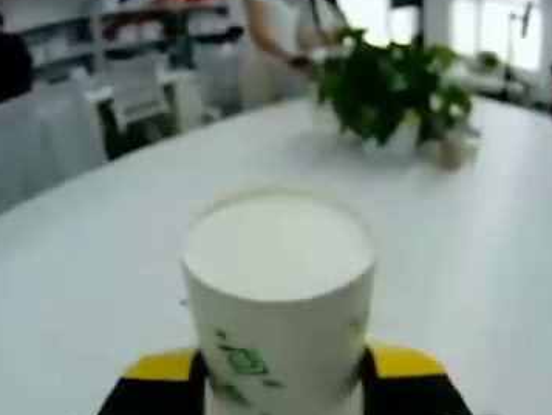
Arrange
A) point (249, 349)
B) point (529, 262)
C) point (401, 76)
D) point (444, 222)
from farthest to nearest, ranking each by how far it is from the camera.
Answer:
point (401, 76), point (444, 222), point (529, 262), point (249, 349)

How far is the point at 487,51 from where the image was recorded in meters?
3.05

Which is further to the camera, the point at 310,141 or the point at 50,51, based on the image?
the point at 50,51

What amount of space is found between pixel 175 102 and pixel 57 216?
95.70 inches

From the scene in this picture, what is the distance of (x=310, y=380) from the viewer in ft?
0.27

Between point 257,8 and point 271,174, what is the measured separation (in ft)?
3.19

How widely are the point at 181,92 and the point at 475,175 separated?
2.59 meters

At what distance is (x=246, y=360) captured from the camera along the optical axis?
0.08 meters

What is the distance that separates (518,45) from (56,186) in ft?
18.70

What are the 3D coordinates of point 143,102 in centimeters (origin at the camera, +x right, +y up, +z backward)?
(-110.4, 87.1, -249.6)

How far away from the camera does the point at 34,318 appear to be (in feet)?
1.12

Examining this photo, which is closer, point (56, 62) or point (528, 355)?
point (528, 355)

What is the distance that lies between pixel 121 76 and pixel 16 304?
2491mm

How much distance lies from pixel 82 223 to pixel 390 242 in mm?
547

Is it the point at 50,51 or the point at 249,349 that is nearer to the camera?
the point at 249,349

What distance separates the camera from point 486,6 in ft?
12.17

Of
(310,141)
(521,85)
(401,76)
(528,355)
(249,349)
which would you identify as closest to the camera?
(249,349)

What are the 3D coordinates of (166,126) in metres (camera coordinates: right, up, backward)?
(-1.042, 0.774, -2.958)

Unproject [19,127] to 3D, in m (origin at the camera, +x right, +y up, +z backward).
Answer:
(-0.656, 0.205, -0.637)

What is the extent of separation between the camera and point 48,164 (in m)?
0.71

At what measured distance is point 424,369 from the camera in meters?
0.08

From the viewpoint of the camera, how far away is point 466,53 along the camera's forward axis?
4.29 metres

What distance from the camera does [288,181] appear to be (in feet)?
2.19
